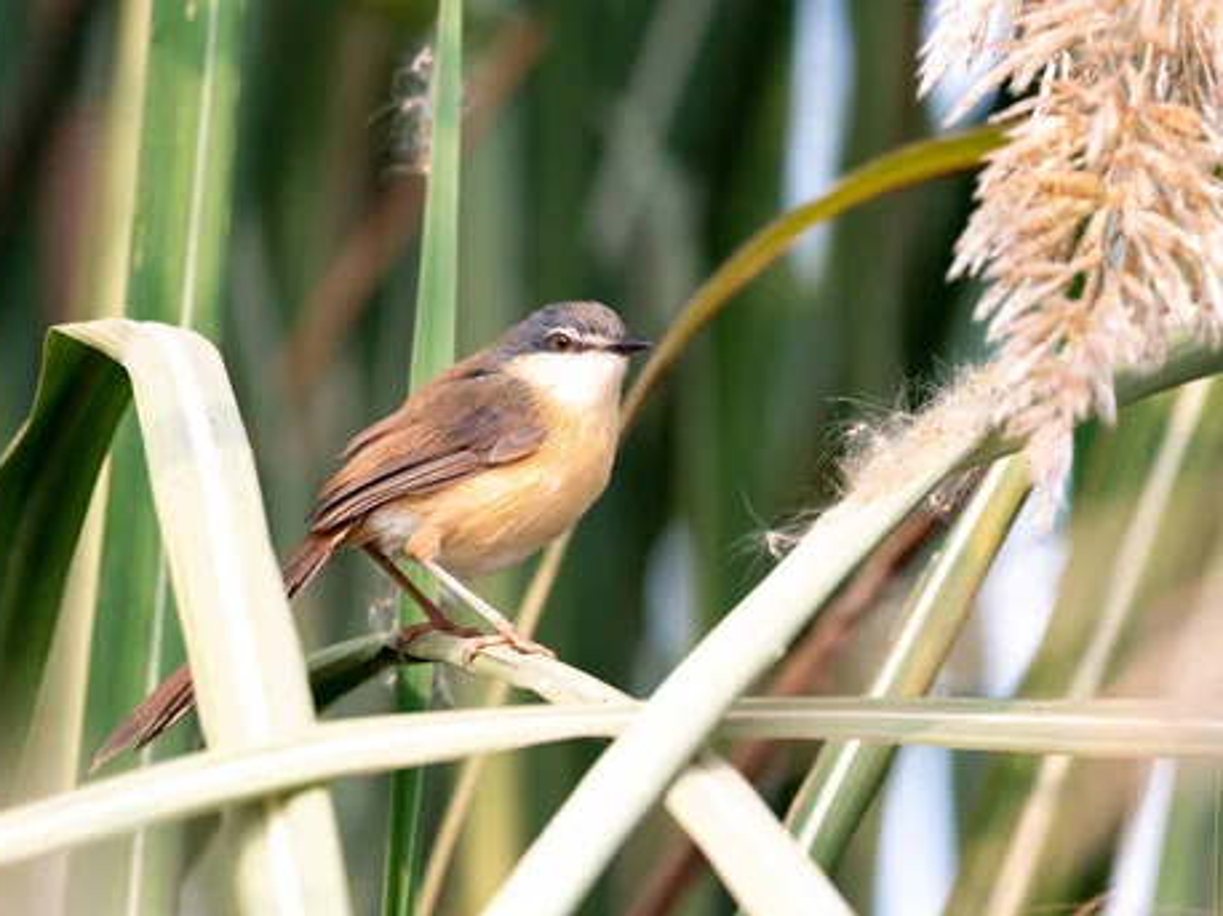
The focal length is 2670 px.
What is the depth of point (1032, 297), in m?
0.304
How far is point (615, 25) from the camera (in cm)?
50.6
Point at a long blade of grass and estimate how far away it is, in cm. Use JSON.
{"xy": [676, 343], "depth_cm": 43.9}
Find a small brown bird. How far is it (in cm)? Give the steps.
Location: (463, 479)
Endpoints: (94, 762), (639, 340)
Apparent span = √((639 − 94)² + (762 − 340)²) = 689 px
True span ≈ 13.6 cm
Distance from the camera = focal length × true span ÷ apparent span = 2670 × 13.6 ÷ 689 = 52.7 cm
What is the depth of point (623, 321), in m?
0.535
